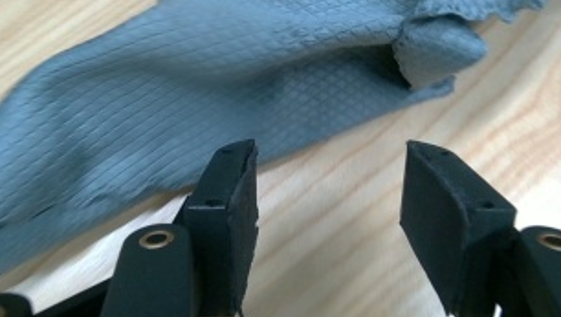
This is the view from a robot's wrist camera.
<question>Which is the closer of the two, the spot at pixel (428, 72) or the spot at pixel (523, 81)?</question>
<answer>spot at pixel (428, 72)</answer>
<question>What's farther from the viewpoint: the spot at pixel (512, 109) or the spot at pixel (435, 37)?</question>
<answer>spot at pixel (512, 109)</answer>
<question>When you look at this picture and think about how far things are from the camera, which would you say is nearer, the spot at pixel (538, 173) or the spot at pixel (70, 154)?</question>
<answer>spot at pixel (70, 154)</answer>
